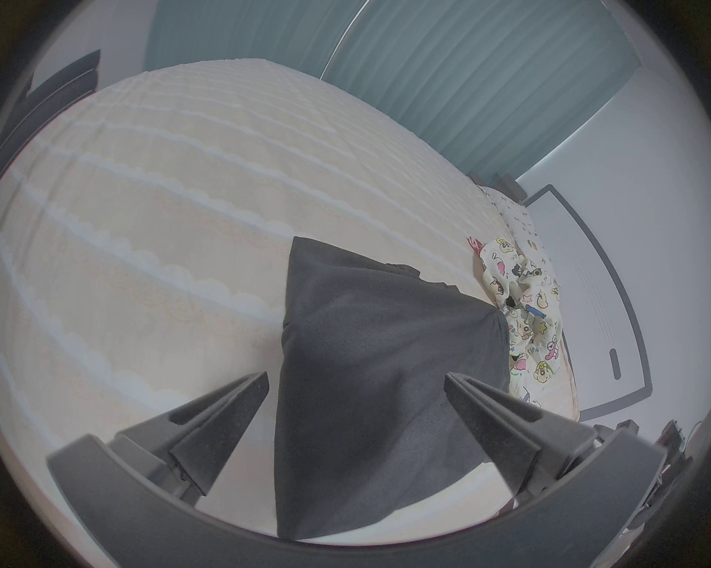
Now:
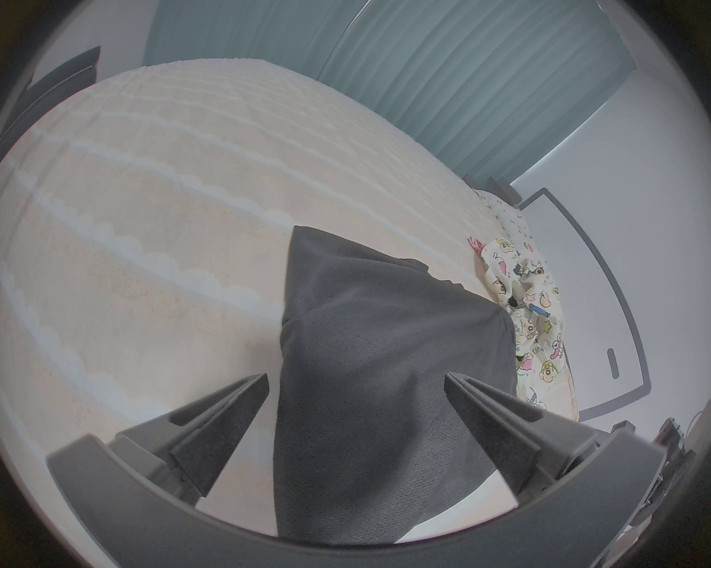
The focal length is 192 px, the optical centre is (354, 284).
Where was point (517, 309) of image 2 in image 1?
[514, 309]
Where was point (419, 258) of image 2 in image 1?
[412, 263]
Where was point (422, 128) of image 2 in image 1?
[425, 125]
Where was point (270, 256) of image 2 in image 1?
[273, 266]
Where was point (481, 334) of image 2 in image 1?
[473, 335]
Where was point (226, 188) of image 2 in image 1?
[231, 202]
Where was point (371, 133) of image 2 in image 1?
[372, 134]
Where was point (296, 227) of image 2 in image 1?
[295, 239]
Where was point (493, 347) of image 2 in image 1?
[484, 347]
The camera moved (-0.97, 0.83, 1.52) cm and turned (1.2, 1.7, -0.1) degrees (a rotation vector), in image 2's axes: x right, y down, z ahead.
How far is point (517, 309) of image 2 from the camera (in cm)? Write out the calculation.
Match in image 1: (514, 309)
Lens distortion: too large to triangulate
Depth by eye: about 28.6 cm
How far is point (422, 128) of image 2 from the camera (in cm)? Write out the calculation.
Match in image 1: (425, 125)
Lens distortion: too large to triangulate
Depth by eye: about 108.8 cm
